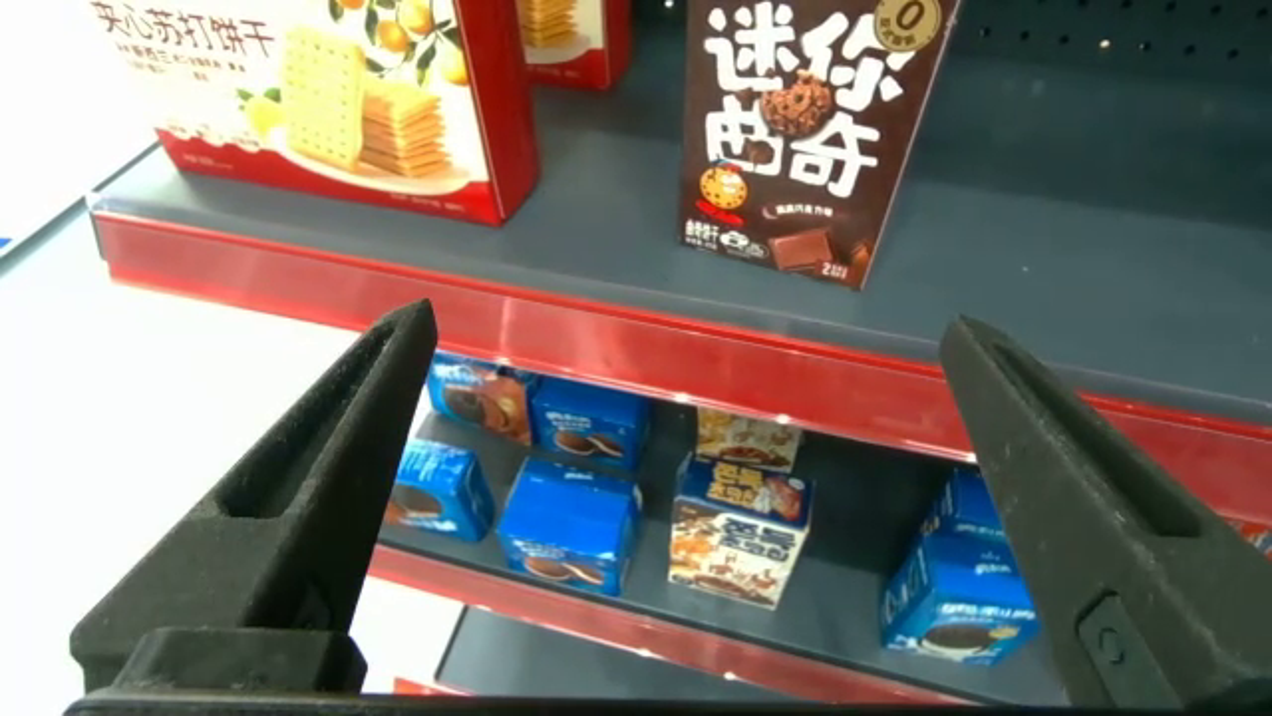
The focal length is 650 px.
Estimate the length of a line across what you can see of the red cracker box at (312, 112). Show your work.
Real span: about 18.2 cm
Edge pixels: (159, 112), (531, 112)
Apparent span = 531 - 159 = 372 px
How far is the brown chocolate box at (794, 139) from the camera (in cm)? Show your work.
Real span: about 8.2 cm
Edge pixels: (687, 135), (909, 144)
Apparent span = sqrt((909 - 687)^2 + (144 - 135)^2) = 222 px
Distance = focal length * real span / apparent span = 650 * 8.2 / 222 = 24.0 cm
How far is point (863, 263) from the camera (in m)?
0.274
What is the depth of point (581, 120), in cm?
36.8
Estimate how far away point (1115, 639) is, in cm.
8.2
